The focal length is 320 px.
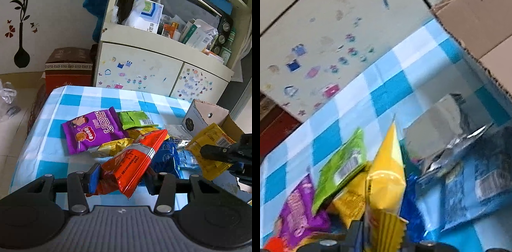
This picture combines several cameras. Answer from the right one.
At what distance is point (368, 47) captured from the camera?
1.438 feet

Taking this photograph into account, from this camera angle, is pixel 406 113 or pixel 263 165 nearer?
pixel 406 113

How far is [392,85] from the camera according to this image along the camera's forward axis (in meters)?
0.40

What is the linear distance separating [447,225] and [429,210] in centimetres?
3.5

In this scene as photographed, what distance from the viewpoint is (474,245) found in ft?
0.71

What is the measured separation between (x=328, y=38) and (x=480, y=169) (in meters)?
0.28

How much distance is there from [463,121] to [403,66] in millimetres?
178

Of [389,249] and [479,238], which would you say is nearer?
[389,249]

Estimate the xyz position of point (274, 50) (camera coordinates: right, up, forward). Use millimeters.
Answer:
(-151, 105, 408)

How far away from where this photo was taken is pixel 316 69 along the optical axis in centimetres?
44.2

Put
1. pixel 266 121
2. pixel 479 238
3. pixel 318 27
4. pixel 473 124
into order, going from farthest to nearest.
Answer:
pixel 266 121 > pixel 318 27 > pixel 473 124 > pixel 479 238

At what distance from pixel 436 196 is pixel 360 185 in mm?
65

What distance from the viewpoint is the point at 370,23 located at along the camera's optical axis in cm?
41.9

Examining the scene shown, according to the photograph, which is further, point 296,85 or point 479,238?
point 296,85

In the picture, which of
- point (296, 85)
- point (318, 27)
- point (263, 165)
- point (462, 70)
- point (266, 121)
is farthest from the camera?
point (266, 121)

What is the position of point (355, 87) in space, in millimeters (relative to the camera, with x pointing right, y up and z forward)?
(-43, 55, 447)

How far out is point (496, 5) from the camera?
0.28 metres

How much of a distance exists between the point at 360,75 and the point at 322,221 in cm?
23.8

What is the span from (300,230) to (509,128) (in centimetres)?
21.5

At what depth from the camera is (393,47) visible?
44.7 centimetres

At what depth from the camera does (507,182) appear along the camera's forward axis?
20.8cm

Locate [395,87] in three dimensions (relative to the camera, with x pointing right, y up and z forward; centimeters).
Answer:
(1.2, 4.7, 38.9)

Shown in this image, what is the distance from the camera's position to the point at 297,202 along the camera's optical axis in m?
0.33
